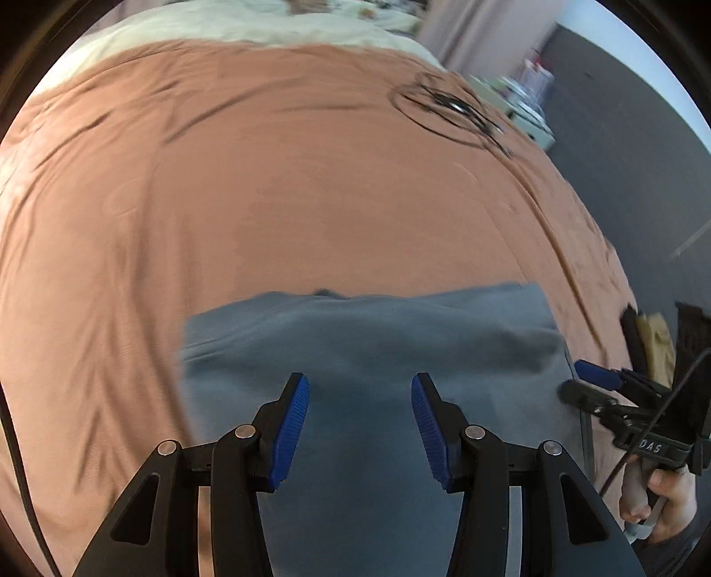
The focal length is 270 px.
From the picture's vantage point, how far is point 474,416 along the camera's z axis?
0.15 meters

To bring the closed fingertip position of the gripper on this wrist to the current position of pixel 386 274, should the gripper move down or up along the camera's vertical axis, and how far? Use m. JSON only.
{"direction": "up", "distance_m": 0.058}

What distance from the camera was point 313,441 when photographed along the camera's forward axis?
0.397ft

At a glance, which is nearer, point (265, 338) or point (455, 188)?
point (265, 338)

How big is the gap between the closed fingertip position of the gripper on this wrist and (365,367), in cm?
1.2

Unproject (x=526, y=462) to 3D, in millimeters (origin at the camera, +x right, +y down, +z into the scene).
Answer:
(51, 47, 62)

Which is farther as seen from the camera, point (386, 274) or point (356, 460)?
point (386, 274)

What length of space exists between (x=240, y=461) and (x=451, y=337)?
0.14m

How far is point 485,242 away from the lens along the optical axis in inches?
10.02

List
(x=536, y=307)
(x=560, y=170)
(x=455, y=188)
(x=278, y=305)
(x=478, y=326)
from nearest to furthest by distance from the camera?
(x=278, y=305) → (x=478, y=326) → (x=536, y=307) → (x=455, y=188) → (x=560, y=170)

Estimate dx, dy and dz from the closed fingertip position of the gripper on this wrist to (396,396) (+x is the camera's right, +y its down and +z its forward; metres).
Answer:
(0.021, 0.014, 0.011)

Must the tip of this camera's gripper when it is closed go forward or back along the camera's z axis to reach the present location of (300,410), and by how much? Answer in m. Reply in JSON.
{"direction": "back", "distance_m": 0.031}

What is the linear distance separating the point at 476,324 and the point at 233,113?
1.144 ft

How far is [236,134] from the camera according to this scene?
0.766ft

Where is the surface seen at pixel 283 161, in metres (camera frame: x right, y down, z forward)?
(-0.071, -0.138, 0.229)

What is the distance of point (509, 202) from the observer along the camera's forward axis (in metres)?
0.31

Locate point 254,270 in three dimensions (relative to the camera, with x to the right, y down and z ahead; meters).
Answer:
(-0.069, -0.023, 0.173)

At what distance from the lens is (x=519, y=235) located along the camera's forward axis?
0.930 ft

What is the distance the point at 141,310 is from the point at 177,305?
0.03 metres

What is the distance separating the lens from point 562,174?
1048 mm

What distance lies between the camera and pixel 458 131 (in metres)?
0.37

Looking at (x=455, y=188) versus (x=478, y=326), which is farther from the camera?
(x=455, y=188)

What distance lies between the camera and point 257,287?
16.8cm

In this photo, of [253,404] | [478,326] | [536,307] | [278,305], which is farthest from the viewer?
[536,307]

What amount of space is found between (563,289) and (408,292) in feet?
0.74

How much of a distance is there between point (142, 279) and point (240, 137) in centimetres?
18.6

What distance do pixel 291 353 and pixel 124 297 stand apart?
130 millimetres
